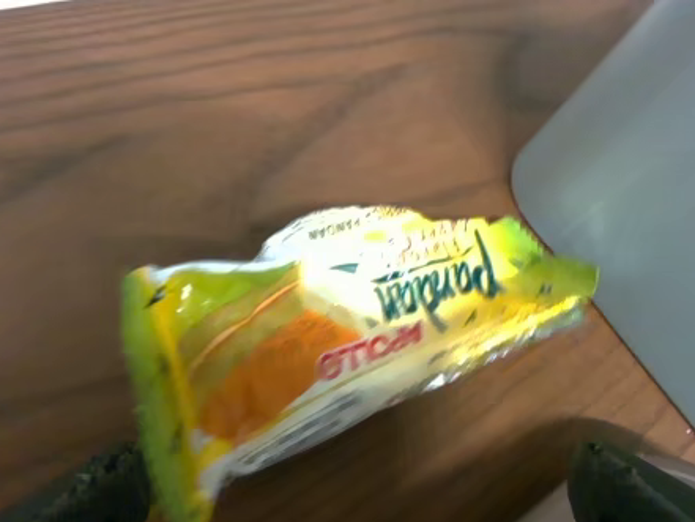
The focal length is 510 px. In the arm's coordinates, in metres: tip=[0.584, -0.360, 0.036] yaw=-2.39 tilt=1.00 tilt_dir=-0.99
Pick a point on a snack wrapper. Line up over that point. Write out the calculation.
Snack wrapper: at (282, 341)
Where the gripper would land: (313, 492)
Offset right in the picture ~ -0.012 m
Offset up in the picture ~ 0.031 m
Picture right, in the arm's axes = (cos(yaw), sin(yaw)) = (cos(-2.39), sin(-2.39)) = (-0.731, -0.683)
Picture up, in the arm's axes = (-sin(yaw), cos(yaw)) = (0.683, -0.731)
Move = offset right * picture right + offset up * picture up = -0.012 * (-0.731, -0.683) + 0.031 * (0.683, -0.731) = (0.030, -0.014) m
New position = tip + move = (0.584, -0.360) + (0.030, -0.014) = (0.614, -0.374) m
Distance to move = sqrt(0.030**2 + (-0.014)**2) = 0.033 m
Lined up to begin with (within 0.02 m)? 0.033 >= 0.02, so no
